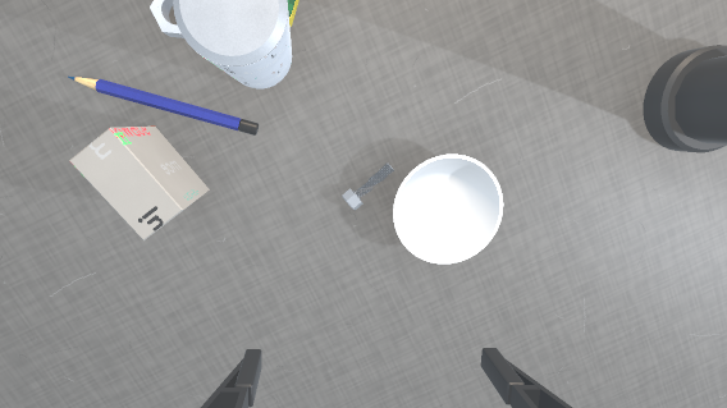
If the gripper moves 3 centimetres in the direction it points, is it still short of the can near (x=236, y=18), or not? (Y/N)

Y.

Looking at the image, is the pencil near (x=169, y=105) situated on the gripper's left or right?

Left.

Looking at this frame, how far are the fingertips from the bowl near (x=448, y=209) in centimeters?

21.7 centimetres.

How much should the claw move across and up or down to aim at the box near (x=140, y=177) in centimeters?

13.4 centimetres left; 5.5 centimetres up.

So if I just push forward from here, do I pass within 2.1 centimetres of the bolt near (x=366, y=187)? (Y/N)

N.

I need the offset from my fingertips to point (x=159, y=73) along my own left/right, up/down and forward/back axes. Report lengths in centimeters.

14.8 centimetres left; 12.8 centimetres up; 18.5 centimetres forward.

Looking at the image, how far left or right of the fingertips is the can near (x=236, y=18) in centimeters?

5.8 centimetres left.

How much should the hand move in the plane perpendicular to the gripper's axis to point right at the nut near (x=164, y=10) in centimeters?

13.6 centimetres left; 17.2 centimetres up.

